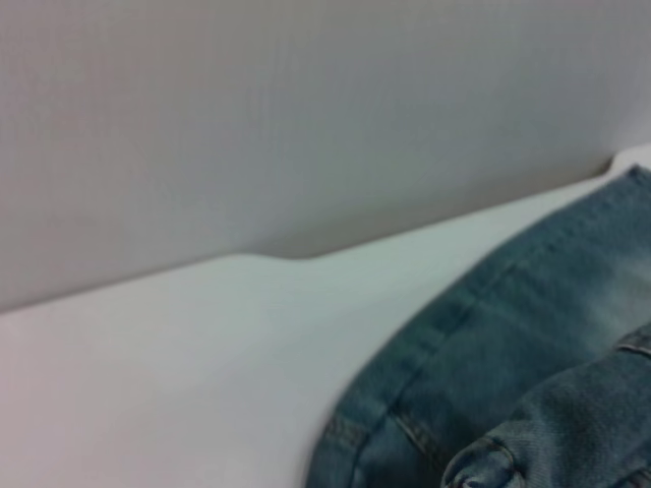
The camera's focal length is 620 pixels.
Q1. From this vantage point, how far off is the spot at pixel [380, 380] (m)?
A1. 0.350 m

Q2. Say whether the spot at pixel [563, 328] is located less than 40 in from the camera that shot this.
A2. yes

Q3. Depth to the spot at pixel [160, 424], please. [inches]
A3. 12.6 in

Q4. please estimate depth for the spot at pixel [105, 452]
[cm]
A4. 30.6 cm

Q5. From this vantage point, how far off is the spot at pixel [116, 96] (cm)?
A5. 30.1 cm

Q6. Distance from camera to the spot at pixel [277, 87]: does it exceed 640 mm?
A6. no

